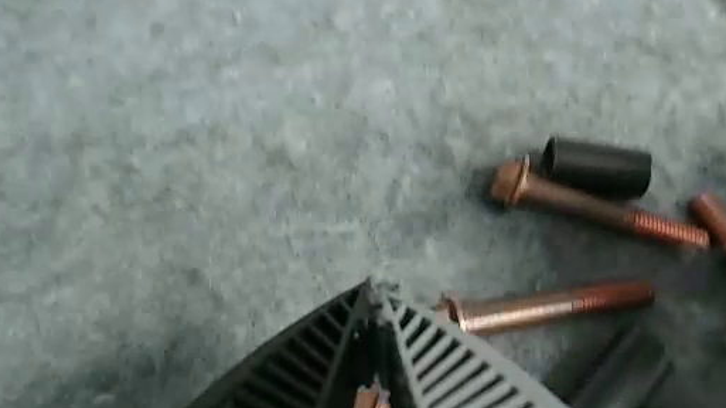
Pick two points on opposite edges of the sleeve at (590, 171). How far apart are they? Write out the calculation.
Physical size: about 1.7 cm
Edge pixels: (587, 192), (595, 143)
Size in the image = sqrt((595 - 587)^2 + (192 - 143)^2) = 50 px
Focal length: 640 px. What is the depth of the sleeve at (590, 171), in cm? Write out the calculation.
Depth = focal length * physical size / size in the image = 640 * 1.7 / 50 = 21.8 cm
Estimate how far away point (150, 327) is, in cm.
18.1
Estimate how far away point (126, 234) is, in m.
0.196
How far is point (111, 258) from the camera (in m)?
0.191
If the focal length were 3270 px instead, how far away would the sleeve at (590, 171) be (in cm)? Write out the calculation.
Depth = focal length * physical size / size in the image = 3270 * 1.7 / 50 = 111.2 cm
